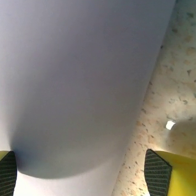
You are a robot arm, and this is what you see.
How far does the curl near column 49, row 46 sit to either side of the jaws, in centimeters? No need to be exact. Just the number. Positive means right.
-1
